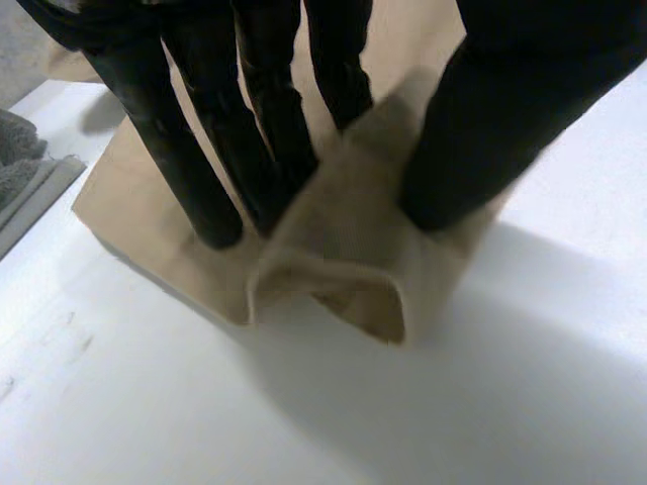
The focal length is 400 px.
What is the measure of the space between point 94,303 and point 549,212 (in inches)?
8.10

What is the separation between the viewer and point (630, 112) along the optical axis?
17.9 cm

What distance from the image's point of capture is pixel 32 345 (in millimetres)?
181

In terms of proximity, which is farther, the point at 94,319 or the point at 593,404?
the point at 94,319

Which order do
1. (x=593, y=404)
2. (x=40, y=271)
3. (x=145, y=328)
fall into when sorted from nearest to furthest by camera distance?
1. (x=593, y=404)
2. (x=145, y=328)
3. (x=40, y=271)

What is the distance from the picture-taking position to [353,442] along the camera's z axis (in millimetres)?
128

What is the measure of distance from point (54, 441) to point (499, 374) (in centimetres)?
16.7

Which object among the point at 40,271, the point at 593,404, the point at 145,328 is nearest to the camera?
the point at 593,404

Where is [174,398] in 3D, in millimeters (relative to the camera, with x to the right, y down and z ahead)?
(-57, 59, 151)

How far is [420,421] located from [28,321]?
0.187m

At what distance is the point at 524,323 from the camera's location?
0.449 feet

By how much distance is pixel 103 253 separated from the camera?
0.205 m

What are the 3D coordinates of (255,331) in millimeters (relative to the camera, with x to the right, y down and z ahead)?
(-28, 35, 160)

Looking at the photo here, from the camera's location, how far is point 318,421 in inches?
5.28

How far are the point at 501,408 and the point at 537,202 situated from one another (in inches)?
3.36

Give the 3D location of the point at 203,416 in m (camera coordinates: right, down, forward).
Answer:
(-0.044, 0.063, 0.144)

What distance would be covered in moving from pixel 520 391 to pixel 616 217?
0.262ft

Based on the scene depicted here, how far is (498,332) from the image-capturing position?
137mm

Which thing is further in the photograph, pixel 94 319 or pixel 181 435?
pixel 94 319

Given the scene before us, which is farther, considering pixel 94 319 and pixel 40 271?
pixel 40 271

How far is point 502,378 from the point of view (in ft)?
0.422

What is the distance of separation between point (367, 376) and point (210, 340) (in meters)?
0.066

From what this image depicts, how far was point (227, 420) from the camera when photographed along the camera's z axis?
0.464ft
